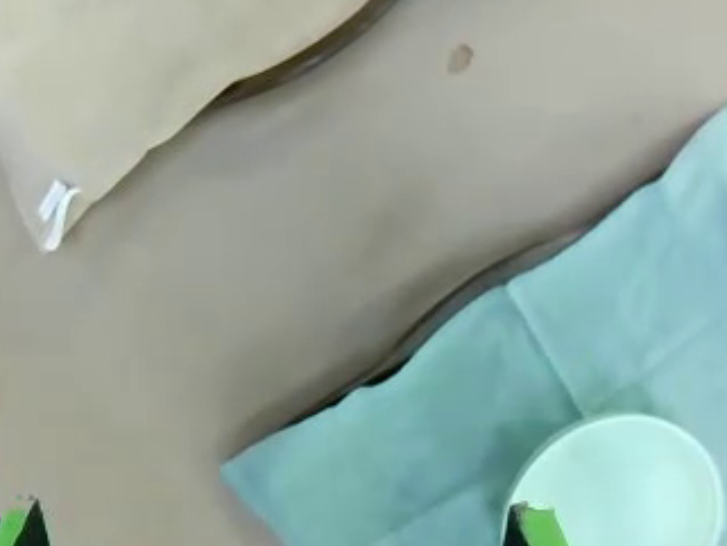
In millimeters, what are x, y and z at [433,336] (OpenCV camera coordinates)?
(35, 31, 401)

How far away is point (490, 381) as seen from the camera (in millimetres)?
408

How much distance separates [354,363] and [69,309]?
0.155 meters

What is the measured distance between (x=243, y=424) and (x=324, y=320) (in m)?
0.071

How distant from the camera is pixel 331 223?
0.416 m

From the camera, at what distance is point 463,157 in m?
0.414

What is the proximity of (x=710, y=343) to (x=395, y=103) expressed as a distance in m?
0.208

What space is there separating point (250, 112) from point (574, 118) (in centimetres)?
16.7

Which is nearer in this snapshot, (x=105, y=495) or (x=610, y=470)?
(x=610, y=470)

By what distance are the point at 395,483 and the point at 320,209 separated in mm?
145

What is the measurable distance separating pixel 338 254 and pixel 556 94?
0.460 ft

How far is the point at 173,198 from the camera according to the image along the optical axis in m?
0.414

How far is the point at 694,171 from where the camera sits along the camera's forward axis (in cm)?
39.2

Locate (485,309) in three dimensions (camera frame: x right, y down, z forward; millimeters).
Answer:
(60, 17, 400)

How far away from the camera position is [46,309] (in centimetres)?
41.8

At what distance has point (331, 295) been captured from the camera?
419mm

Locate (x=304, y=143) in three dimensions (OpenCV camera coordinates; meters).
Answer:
(-0.029, -0.065, 0.412)

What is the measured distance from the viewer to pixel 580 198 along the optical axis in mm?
416

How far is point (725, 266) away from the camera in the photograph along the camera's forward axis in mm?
404
